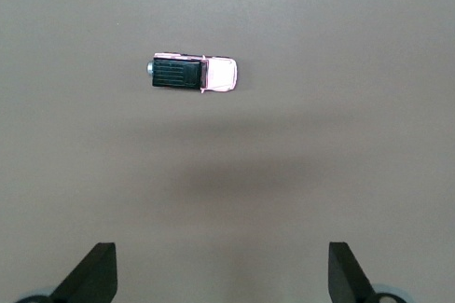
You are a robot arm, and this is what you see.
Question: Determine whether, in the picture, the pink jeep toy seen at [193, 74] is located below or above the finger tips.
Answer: above

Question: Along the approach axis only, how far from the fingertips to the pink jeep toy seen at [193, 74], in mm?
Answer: 367

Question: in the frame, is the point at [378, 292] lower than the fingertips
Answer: yes

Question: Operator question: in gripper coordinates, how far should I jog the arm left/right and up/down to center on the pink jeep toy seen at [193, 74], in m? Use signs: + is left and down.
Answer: [+0.066, -0.085]

